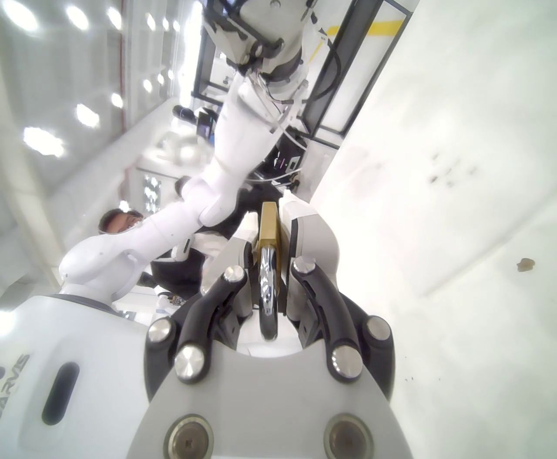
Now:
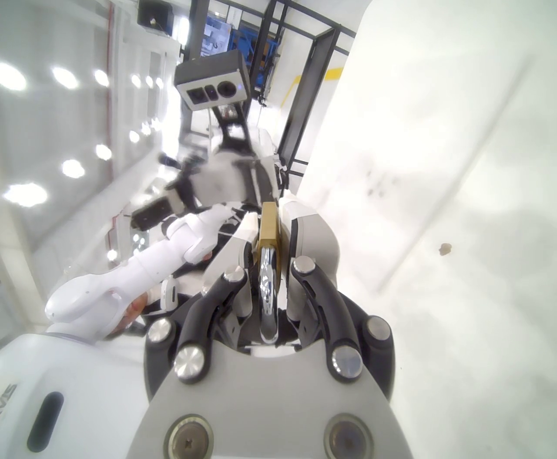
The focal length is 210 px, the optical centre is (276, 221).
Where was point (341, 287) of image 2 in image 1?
[376, 279]
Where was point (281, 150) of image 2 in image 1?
[307, 112]
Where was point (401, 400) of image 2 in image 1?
[436, 409]
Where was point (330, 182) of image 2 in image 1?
[376, 159]
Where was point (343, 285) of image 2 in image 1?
[379, 277]
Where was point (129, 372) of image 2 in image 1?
hidden
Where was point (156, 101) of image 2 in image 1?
[172, 47]
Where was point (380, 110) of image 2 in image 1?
[461, 77]
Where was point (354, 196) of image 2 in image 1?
[410, 180]
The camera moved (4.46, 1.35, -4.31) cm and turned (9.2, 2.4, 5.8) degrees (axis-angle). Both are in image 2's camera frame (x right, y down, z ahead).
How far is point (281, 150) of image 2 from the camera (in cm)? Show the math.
Same point in image 1: (307, 112)
Lens distortion: small
Without the rotation = (307, 112) rotated by (-9.2, -2.4, -5.8) degrees = (288, 150)
Disparity in x = 288 - 281 = 7 px, too small to triangulate
Depth by eye: about 152.0 cm
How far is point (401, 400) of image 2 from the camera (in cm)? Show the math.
Same point in image 1: (436, 409)
Lens distortion: too large to triangulate
Depth by eye: about 22.3 cm
